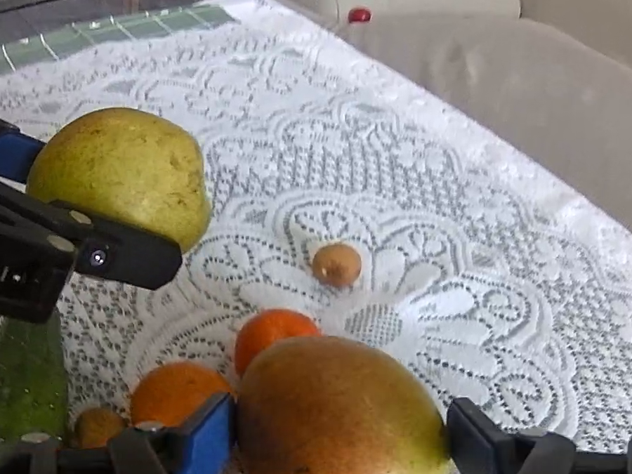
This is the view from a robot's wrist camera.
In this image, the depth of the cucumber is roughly 188 millimetres.
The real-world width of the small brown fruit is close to 30 millimetres.
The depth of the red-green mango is 115 millimetres.
